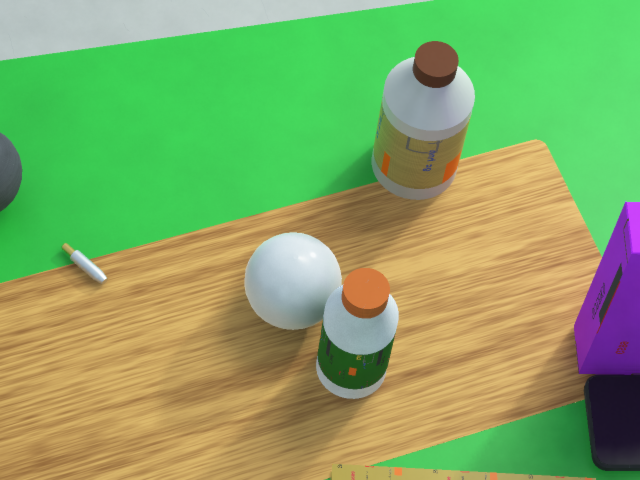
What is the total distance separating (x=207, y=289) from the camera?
126.3cm

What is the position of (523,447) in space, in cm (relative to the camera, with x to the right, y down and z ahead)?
(13.8, 14.1, 121.9)

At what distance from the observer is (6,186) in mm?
1241

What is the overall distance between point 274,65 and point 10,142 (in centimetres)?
22.1

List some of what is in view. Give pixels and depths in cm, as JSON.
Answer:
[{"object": "ball", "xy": [291, 280], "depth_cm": 119.9}]

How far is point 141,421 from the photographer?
1208mm

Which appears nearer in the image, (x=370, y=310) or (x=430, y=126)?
(x=370, y=310)

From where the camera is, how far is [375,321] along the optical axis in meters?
1.15

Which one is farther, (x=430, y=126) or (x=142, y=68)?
(x=142, y=68)

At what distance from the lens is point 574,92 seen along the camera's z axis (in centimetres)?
137.2

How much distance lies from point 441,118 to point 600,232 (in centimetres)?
16.4

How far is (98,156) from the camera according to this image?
131.2cm

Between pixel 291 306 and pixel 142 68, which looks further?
pixel 142 68

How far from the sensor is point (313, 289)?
47.35 inches

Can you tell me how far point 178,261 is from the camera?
1272 millimetres

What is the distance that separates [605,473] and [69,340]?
0.38 meters

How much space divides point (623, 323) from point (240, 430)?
10.43 inches

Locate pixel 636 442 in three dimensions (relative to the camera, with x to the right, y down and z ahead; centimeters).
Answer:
(21.4, 13.7, 121.7)
